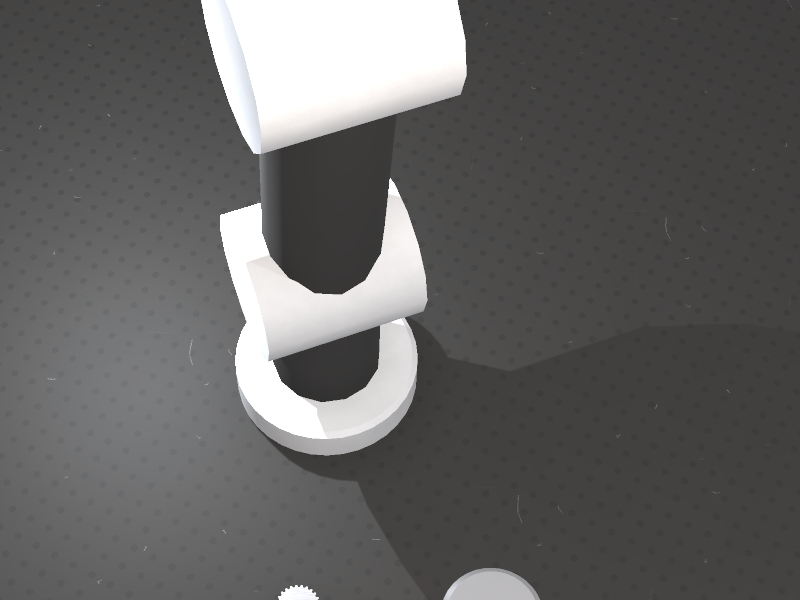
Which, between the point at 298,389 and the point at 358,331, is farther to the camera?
the point at 298,389

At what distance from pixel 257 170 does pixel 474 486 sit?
335 mm

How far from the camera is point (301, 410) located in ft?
3.965

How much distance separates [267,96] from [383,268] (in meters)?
0.281

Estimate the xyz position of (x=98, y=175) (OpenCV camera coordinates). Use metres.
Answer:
(-0.250, -0.103, 1.359)

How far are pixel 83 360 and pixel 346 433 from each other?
0.727 ft

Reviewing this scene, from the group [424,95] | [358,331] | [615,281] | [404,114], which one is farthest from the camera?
[404,114]

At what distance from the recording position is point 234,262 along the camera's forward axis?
1.120 meters

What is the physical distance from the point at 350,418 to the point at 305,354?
0.247ft

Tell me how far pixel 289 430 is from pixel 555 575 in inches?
8.66

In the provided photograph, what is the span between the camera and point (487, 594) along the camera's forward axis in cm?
104.4

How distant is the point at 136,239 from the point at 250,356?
16.6 cm

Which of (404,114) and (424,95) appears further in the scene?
(404,114)

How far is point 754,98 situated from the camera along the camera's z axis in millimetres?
1413

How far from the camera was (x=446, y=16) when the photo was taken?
83.6cm

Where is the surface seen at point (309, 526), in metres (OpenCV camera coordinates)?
(-0.066, 0.166, 1.198)

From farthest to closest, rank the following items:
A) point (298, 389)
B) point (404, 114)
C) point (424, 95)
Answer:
point (404, 114), point (298, 389), point (424, 95)

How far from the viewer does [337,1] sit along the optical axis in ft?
2.698

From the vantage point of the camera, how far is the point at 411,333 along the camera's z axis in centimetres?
124.8

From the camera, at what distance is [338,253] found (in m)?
1.025

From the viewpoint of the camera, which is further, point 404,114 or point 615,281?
point 404,114

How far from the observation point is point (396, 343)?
1.239 meters

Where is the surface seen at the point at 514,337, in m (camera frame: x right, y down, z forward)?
(0.090, 0.029, 1.284)
